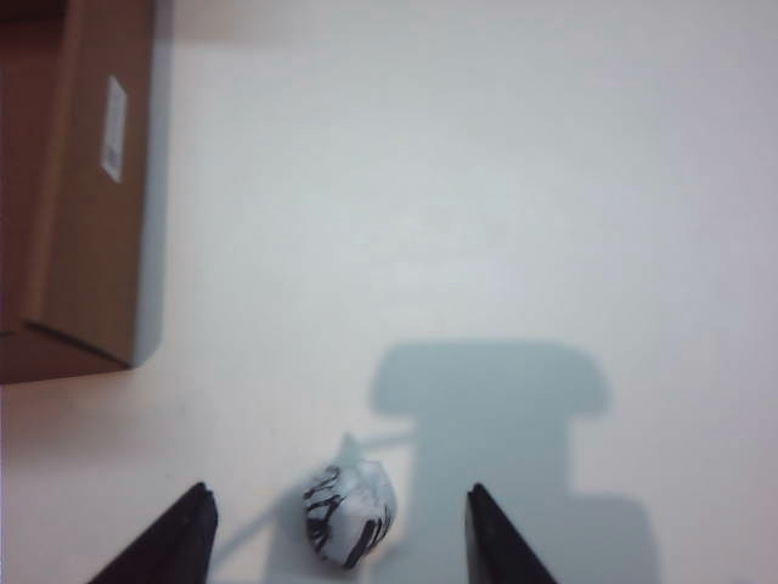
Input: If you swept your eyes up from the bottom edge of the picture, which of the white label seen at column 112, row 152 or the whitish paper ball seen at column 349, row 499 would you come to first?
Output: The whitish paper ball.
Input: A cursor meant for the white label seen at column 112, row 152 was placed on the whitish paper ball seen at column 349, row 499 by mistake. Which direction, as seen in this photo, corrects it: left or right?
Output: Left.
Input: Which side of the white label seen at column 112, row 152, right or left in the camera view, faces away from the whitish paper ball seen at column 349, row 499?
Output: Left.
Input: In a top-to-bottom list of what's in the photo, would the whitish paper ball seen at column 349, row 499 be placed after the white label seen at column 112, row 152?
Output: Yes.
